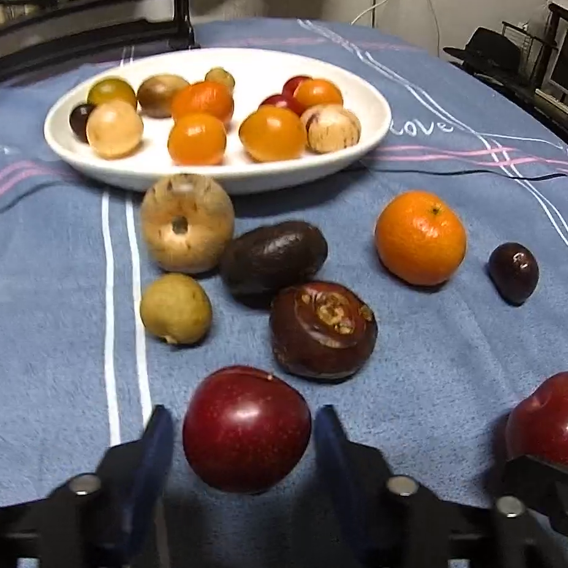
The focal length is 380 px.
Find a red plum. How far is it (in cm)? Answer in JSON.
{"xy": [245, 428], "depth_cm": 9.6}
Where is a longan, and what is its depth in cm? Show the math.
Position in the image: (175, 309)
Endpoints: (140, 310), (212, 310)
Size in the image = 212 - 140 = 72 px
Real size: about 2.8 cm
Distance from the camera = focal length * real size / size in the image = 380 * 2.8 / 72 = 14.8 cm
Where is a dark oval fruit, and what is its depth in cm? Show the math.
Position in the image: (273, 262)
Endpoints: (222, 277), (324, 237)
Size in the image = sqrt((324 - 222)^2 + (277 - 237)^2) = 110 px
Real size: about 4.3 cm
Distance from the camera = focal length * real size / size in the image = 380 * 4.3 / 110 = 14.9 cm
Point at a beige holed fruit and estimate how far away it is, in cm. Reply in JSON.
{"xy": [187, 222], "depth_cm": 15.9}
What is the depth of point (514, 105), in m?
0.375
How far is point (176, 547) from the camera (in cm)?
10.4
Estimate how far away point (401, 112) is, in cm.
29.1
